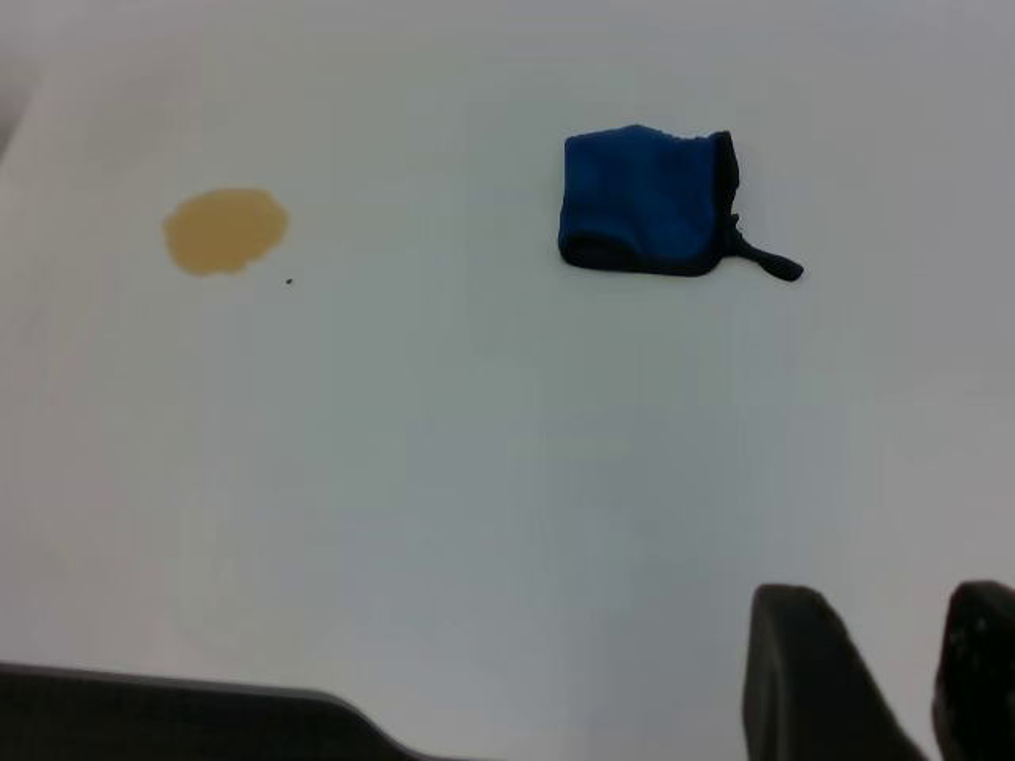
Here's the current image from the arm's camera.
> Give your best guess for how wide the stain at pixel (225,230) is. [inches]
3.0 in
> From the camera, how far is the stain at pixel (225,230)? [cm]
62.0 cm
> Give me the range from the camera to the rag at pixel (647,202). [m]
0.612 m
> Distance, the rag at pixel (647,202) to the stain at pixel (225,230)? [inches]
10.6 in
